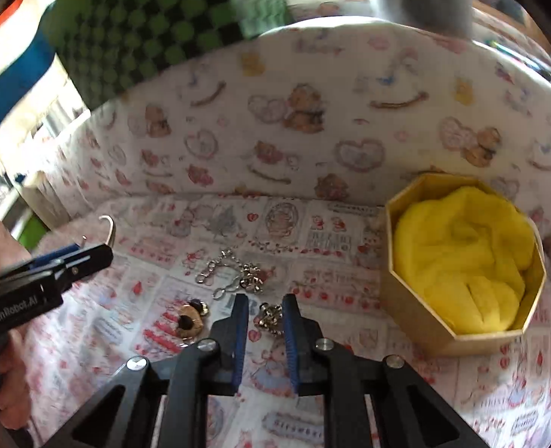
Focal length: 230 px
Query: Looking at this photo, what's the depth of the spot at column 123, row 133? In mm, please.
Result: 192 mm
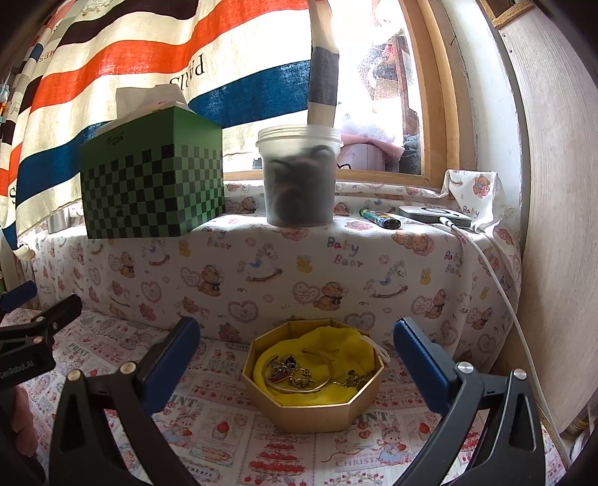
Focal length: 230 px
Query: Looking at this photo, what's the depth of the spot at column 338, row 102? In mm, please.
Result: 358 mm
